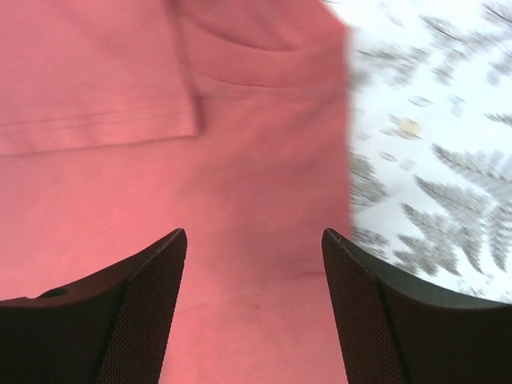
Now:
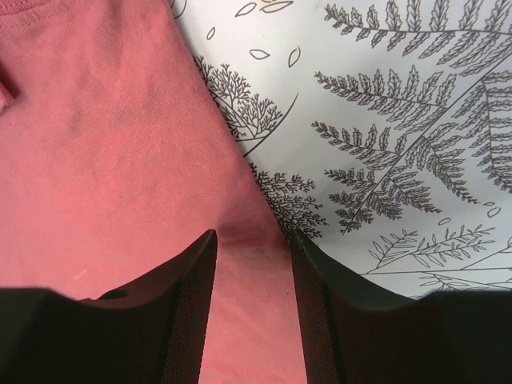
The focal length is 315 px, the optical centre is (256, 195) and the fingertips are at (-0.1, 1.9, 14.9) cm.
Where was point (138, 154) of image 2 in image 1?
[270, 193]
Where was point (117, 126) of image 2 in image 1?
[268, 171]
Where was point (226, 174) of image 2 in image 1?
[331, 222]
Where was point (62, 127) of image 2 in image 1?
[225, 160]
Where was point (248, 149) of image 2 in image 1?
[356, 210]
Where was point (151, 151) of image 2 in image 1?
[282, 194]
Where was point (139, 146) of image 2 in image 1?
[275, 188]
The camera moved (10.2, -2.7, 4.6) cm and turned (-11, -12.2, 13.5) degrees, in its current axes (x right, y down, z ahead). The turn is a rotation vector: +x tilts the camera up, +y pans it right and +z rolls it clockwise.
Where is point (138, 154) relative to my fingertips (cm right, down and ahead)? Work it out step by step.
Same point in image 1: (270, 193)
Lens distortion: small
Without the rotation = (270, 193) rotated by (11, 12.2, -13.5) degrees = (331, 119)
Disparity in x = 331 - 138 = 193 px
Pixels from centre = 331 - 256 = 75 px
Depth = (focal length * move right - pixels from centre * move ahead) / disparity = (315 * 10.2 - 75 * 4.6) / 193 = (3213 - 345) / 193 = 2868 / 193 = 14.9 cm
Right of the camera = (x - centre x) * depth / focal length = (138 - 256) * 14.9 / 315 = -5.6 cm
Down from the camera = (y - centre y) * depth / focal length = (154 - 195) * 14.9 / 315 = -1.9 cm
From the fingertips = (right, down, depth) - fingertips = (-5.6, -1.9, 14.9) - (-0.1, 1.9, 14.9) = (-5.5, -3.8, 0.0) cm
Is that point where the fingertips would close? no
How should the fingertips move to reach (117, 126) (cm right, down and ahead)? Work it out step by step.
Same point in image 1: (268, 171)
Lens distortion: small
Without the rotation = (268, 171) rotated by (11, 12.2, -13.5) degrees = (324, 97)
Disparity in x = 324 - 117 = 207 px
Pixels from centre = 324 - 256 = 68 px
Depth = (focal length * move right - pixels from centre * move ahead) / disparity = (315 * 10.2 - 68 * 4.6) / 207 = (3213 - 312.8) / 207 = 2900.2 / 207 = 14.0 cm
Right of the camera = (x - centre x) * depth / focal length = (117 - 256) * 14.0 / 315 = -6.2 cm
Down from the camera = (y - centre y) * depth / focal length = (126 - 195) * 14.0 / 315 = -3.1 cm
From the fingertips = (right, down, depth) - fingertips = (-6.2, -3.1, 14.0) - (-0.1, 1.9, 14.9) = (-6.1, -5.0, -0.9) cm
Is that point where the fingertips would close? no
